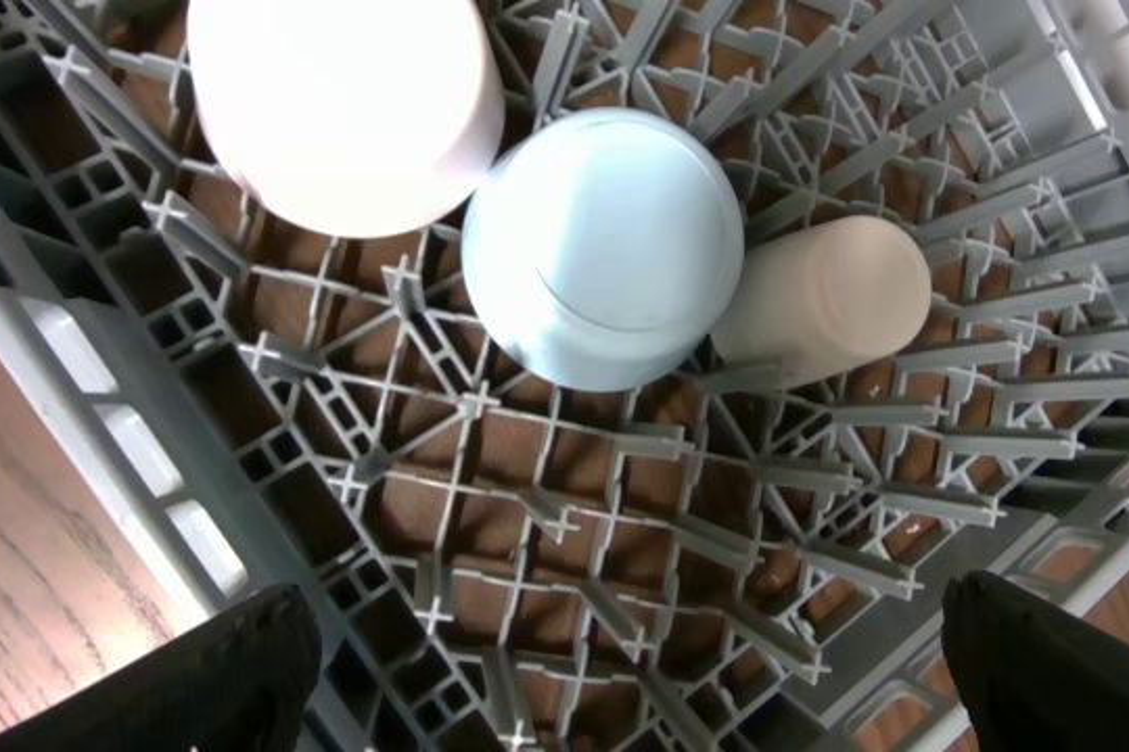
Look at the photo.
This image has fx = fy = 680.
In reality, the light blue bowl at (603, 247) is 10.1 cm wide.
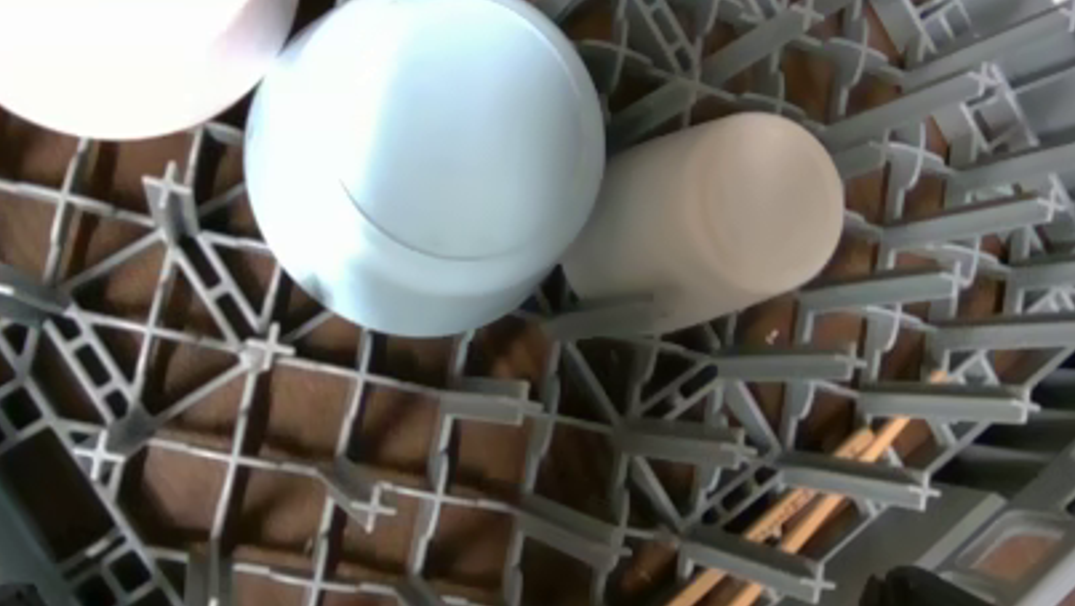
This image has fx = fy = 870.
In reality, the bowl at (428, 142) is 11.2 cm wide.
